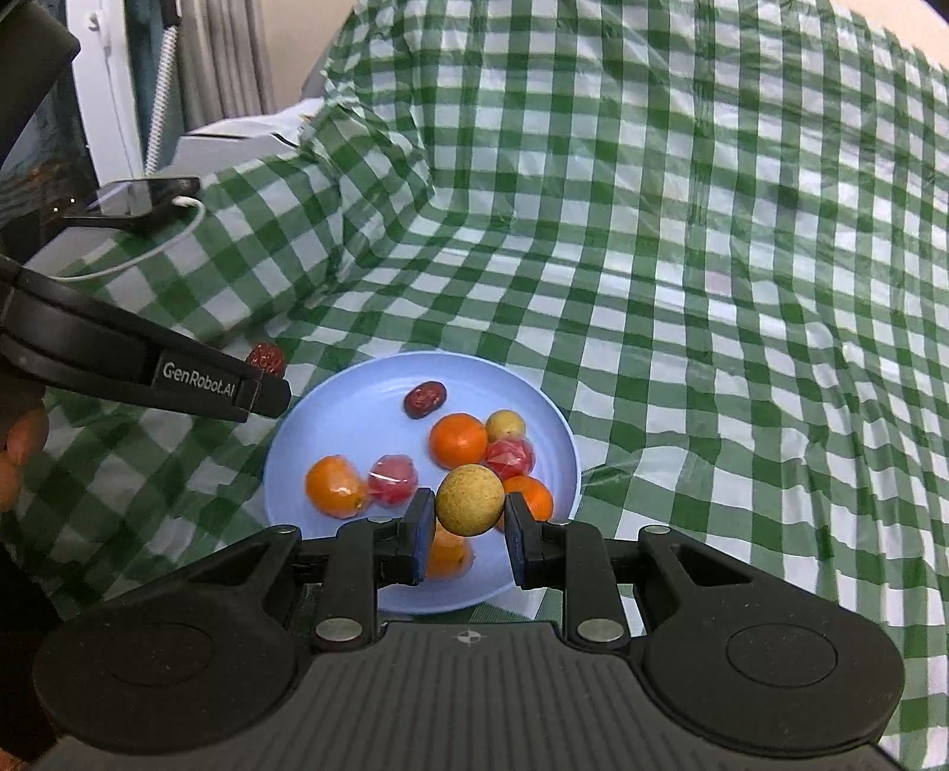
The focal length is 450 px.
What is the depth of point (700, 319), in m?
0.400
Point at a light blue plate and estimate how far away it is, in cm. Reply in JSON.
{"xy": [354, 416], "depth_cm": 31.3}
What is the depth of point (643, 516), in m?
0.261
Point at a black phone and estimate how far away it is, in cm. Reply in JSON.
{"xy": [126, 204], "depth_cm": 26.1}
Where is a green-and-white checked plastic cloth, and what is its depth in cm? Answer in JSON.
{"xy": [683, 212], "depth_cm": 45.4}
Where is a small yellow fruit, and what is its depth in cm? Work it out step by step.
Pixel: (469, 499)
Opposite edges: (463, 535), (475, 464)
Span in pixels = √((475 − 463)² + (535 − 464)²) = 72 px
Real span ≈ 2.2 cm
Depth = focal length × real span ÷ span in pixels = 450 × 2.2 ÷ 72 = 13.8 cm
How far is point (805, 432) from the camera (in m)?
0.297
